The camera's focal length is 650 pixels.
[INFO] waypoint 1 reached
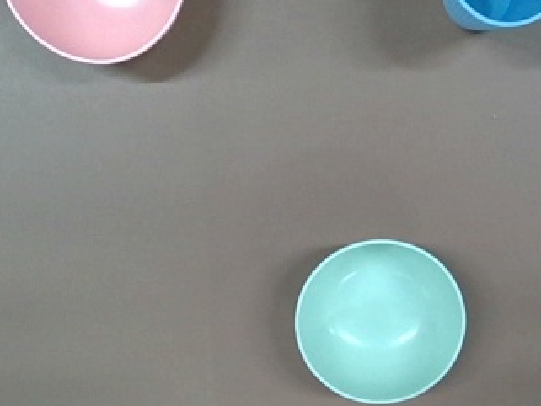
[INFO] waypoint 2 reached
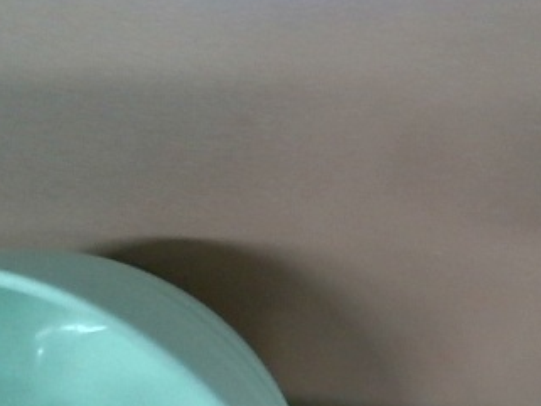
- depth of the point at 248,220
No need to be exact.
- 0.17 meters
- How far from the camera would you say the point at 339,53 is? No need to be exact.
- 0.15 meters
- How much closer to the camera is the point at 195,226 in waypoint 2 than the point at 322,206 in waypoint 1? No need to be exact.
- 0.38 meters
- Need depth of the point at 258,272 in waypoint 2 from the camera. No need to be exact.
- 0.17 meters
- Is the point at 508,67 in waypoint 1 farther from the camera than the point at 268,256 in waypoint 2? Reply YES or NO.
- YES
